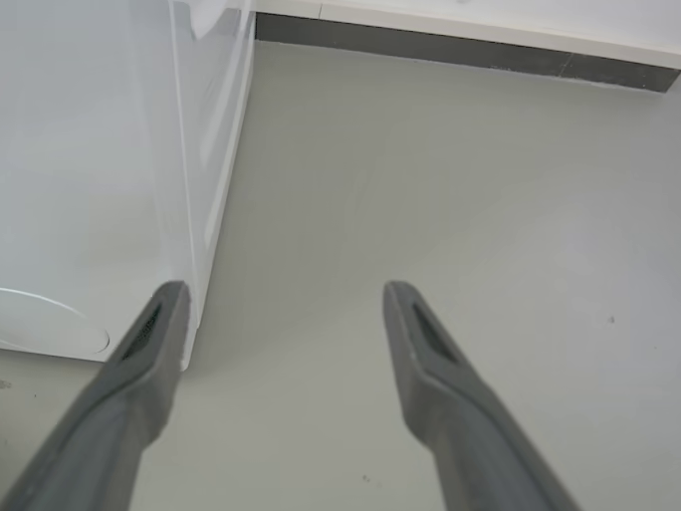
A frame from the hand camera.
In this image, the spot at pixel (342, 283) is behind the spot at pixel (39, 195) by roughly 304 mm.
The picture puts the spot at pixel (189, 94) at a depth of 282 mm.
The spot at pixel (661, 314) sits 582 mm from the camera.
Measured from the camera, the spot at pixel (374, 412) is 452 mm away.
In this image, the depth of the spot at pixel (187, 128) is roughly 286 mm.
